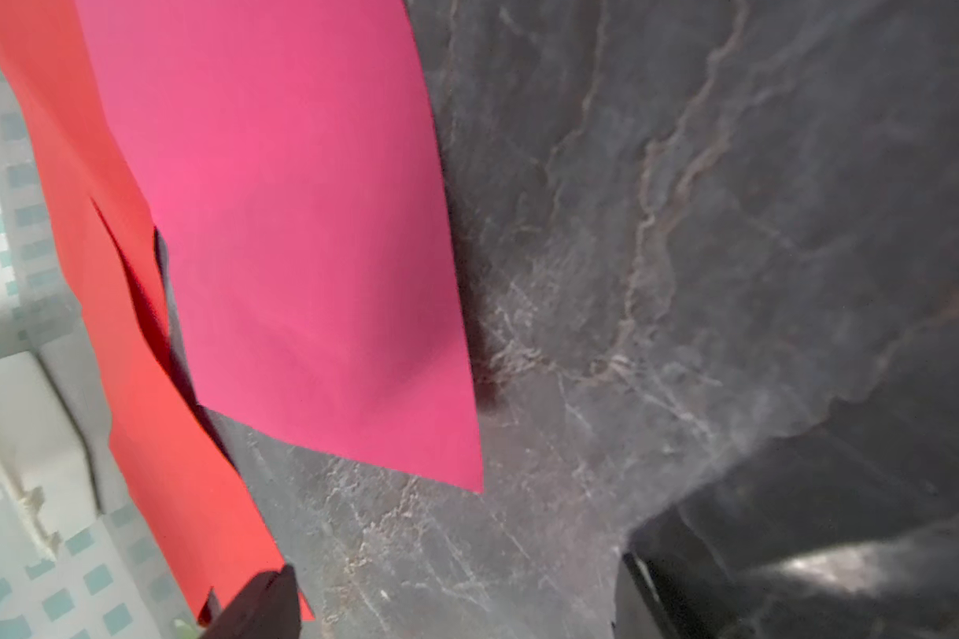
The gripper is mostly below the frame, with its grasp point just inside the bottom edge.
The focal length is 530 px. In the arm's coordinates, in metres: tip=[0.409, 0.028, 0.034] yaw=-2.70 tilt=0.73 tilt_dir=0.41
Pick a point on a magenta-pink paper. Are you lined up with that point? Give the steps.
Magenta-pink paper: pixel (248, 35)
Going straight down, the gripper lands at: (533, 526)
Offset right in the image: about -0.078 m
Offset up in the image: about 0.089 m
Image right, in the arm's axes = (cos(yaw), sin(yaw)) = (cos(-2.70), sin(-2.70)) = (-0.904, -0.427)
Image up, in the arm's axes = (-sin(yaw), cos(yaw)) = (0.427, -0.904)
Move = offset right * image right + offset up * image up = -0.078 * (-0.904, -0.427) + 0.089 * (0.427, -0.904) = (0.109, -0.047) m
New position = tip + move = (0.409, 0.028) + (0.109, -0.047) = (0.518, -0.019) m
Distance to move = sqrt(0.109^2 + (-0.047)^2) = 0.119 m
Lined up (within 0.02 m)? 0.119 >= 0.02, so no
